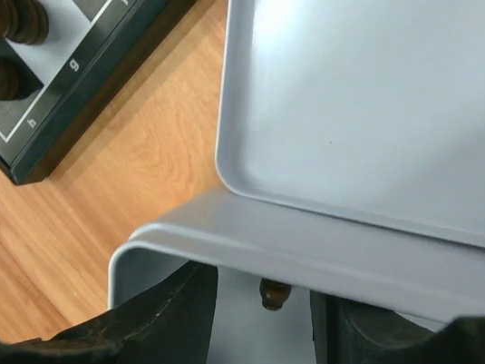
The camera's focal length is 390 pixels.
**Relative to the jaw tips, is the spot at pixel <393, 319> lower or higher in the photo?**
lower

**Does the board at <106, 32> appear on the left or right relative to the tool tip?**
left

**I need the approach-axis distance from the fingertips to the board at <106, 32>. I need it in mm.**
55 millimeters

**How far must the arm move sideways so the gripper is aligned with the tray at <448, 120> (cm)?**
6.3 centimeters right

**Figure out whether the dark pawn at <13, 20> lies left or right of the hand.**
left

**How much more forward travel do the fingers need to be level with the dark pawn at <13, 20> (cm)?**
5.2 centimeters

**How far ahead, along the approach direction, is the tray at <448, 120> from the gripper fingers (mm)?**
27 millimeters

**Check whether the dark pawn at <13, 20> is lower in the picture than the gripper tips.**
no

